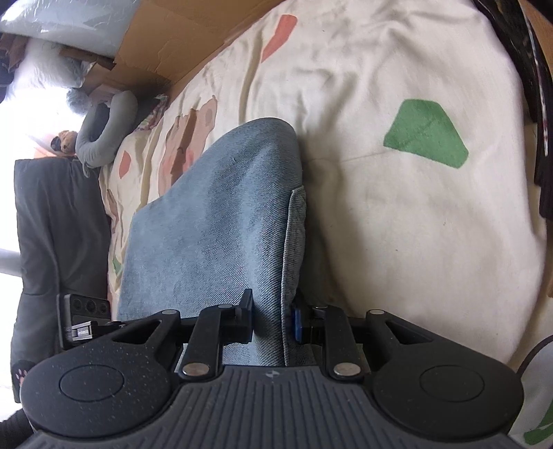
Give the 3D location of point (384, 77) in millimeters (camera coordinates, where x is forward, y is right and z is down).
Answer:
(144, 75, -114)

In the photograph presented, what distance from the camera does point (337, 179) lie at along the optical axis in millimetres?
165

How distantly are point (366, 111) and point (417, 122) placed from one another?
4.1 cm

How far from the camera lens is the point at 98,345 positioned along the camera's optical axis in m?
0.057

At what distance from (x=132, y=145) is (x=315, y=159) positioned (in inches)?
23.67

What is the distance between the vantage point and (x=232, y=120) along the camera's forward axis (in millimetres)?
284

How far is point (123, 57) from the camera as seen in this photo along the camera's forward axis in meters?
0.470

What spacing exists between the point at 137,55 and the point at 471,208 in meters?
0.759

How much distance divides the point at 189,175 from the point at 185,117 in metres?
0.272

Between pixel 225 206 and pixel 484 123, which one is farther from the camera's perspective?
pixel 225 206

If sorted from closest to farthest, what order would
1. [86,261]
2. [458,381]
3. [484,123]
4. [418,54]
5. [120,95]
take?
[458,381]
[484,123]
[418,54]
[120,95]
[86,261]

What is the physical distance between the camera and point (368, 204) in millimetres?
147

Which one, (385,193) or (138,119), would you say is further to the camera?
(138,119)

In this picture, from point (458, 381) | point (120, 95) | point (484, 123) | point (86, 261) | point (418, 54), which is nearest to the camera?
point (458, 381)

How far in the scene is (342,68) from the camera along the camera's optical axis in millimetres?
172

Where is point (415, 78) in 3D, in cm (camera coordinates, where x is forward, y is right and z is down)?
(12.6, 8.9, -10.4)

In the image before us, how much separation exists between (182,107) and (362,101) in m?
0.415

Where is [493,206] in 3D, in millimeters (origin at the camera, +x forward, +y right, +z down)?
(91, 104, -16)

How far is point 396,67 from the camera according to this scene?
0.446ft

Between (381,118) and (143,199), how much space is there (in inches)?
19.66

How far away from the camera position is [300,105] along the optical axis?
202mm

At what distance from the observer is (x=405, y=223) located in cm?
12.8

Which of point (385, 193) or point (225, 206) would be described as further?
point (225, 206)
